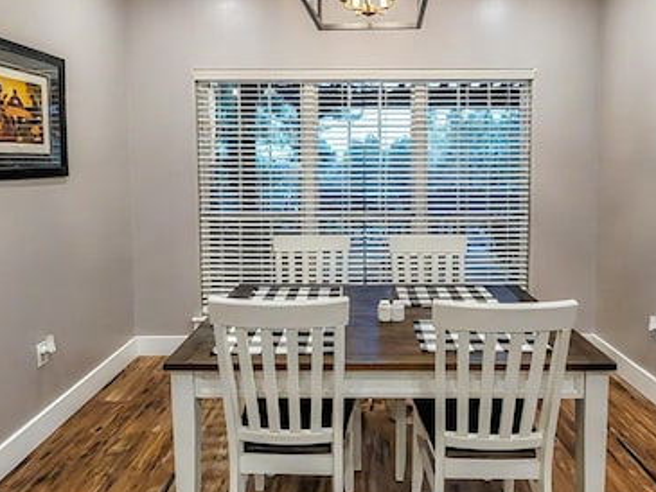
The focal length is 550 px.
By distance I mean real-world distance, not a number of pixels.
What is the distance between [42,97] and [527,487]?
3081 mm

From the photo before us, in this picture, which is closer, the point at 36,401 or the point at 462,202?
the point at 36,401

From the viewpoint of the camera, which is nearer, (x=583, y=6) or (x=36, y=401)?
(x=36, y=401)

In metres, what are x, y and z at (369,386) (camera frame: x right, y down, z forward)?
(0.15, 0.49, 1.96)

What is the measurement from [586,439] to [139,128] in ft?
11.5

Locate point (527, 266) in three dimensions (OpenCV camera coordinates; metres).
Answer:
(1.51, 0.15, 4.10)

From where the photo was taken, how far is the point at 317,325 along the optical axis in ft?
5.61

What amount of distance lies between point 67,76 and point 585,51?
3.46 metres

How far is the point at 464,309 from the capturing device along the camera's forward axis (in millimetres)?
1636

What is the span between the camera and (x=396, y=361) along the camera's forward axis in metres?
1.93

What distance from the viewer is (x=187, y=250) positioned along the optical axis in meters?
4.19

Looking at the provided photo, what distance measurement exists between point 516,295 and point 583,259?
5.09ft

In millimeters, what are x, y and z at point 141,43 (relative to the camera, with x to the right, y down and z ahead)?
(-1341, -1466, 3977)

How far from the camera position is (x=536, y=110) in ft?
12.8

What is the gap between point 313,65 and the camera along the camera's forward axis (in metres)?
3.93

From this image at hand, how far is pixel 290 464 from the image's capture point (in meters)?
1.92

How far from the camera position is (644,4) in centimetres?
323

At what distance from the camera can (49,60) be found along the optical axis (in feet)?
9.85

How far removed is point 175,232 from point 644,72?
3.37m

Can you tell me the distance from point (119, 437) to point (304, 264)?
1364 mm

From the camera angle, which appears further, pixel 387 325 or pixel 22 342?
pixel 22 342

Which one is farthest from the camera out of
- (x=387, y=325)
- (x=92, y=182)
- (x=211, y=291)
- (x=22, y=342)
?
(x=211, y=291)

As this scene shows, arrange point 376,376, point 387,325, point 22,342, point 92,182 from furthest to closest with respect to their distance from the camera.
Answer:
point 92,182 > point 22,342 > point 387,325 > point 376,376
